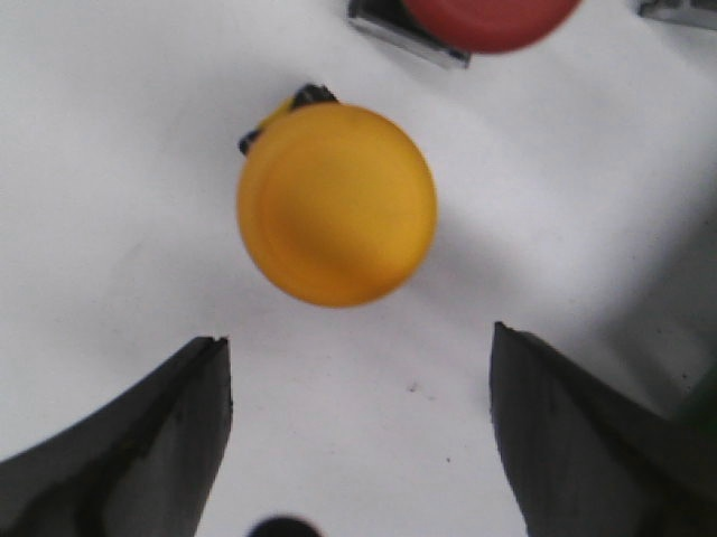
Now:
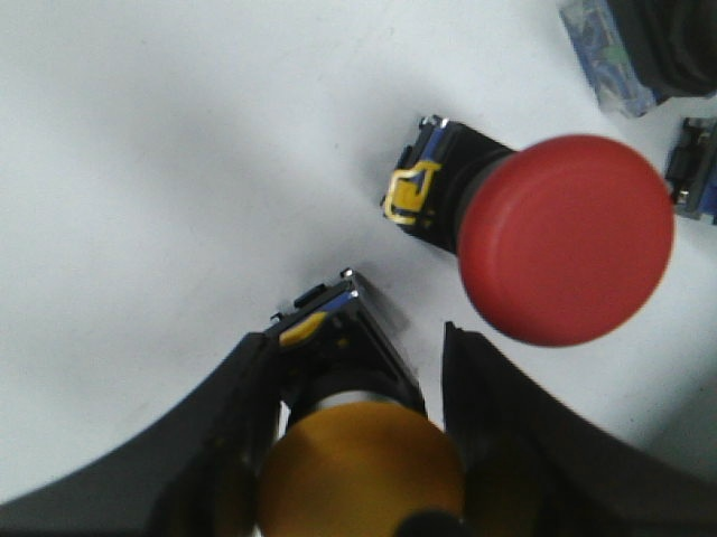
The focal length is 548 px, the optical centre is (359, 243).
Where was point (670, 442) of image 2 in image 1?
[675, 280]
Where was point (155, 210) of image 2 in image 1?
[134, 39]
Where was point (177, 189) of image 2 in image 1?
[153, 15]
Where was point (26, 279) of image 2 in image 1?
[19, 113]
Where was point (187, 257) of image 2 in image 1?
[169, 88]
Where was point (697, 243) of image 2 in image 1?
[690, 59]
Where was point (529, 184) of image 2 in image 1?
out of view
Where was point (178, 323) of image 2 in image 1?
[166, 157]
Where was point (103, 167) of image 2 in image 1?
out of view
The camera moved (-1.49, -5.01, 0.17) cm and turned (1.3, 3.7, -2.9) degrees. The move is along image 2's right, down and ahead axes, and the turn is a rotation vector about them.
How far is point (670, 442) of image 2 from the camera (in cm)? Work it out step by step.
Match in image 1: (675, 280)
Lens distortion: small
Without the rotation = (675, 280) rotated by (-1.3, -3.7, 2.9) degrees = (628, 306)
Disparity in y = 306 - 442 = -136 px
Pixels from centre = 306 - 243 = 63 px
Depth = (focal length * move down - pixels from centre * move ahead) / disparity = (548 * (-5.01) - 63 * 0.17) / (-136) = (-2745.48 - 10.71) / (-136) = -2756.19 / (-136) = 20.3 cm
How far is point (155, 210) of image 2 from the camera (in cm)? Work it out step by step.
Match in image 1: (134, 39)
Lens distortion: small
Without the rotation = (134, 39) rotated by (-1.3, -3.7, 2.9) degrees = (104, 35)
Disparity in y = 35 - 210 = -175 px
Pixels from centre = 35 - 243 = -208 px
Depth = (focal length * move down - pixels from centre * move ahead) / disparity = (548 * (-5.01) - (-208) * 0.17) / (-175) = (-2745.48 - (-35.36)) / (-175) = -2710.12 / (-175) = 15.5 cm
